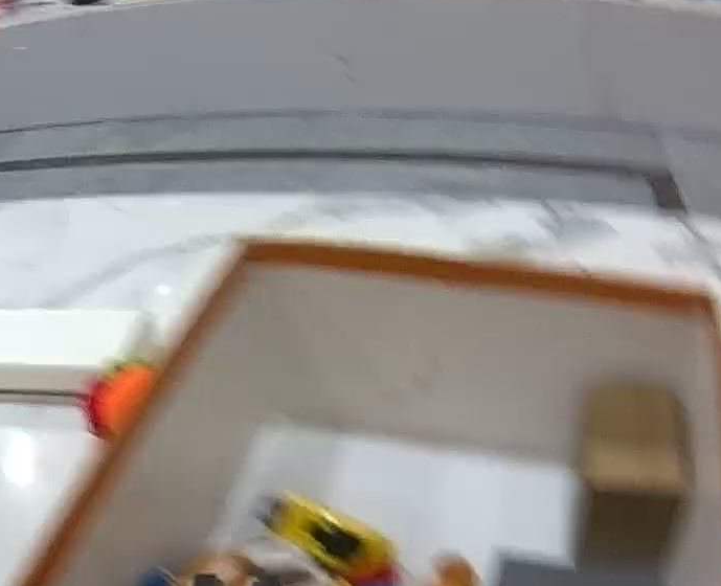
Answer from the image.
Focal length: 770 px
Operator: Which one's further back, the surface at (79, 104) or the surface at (110, 413)?
Robot: the surface at (79, 104)
Operator: What's the range from the camera to the surface at (678, 20)?
Robot: 157.0 centimetres
Operator: I'm trying to figure out if the surface at (50, 133) or the surface at (657, 461) is closer to the camera. Which?
Robot: the surface at (657, 461)
Operator: Looking at this photo, what's the depth of the surface at (40, 292)?
Robot: 56.4 centimetres
Operator: What distance separates the surface at (110, 413) from the surface at (582, 245)?
Robot: 35.7 centimetres
Operator: For the log: distance between the surface at (79, 104) and the surface at (40, 292)?
Robot: 155.3 centimetres
Operator: How far is the surface at (50, 133) away from the surface at (678, 20)?
Robot: 159.7 centimetres
Operator: Give the depth of the surface at (582, 245) relative to the camera.
Robot: 56.9 centimetres
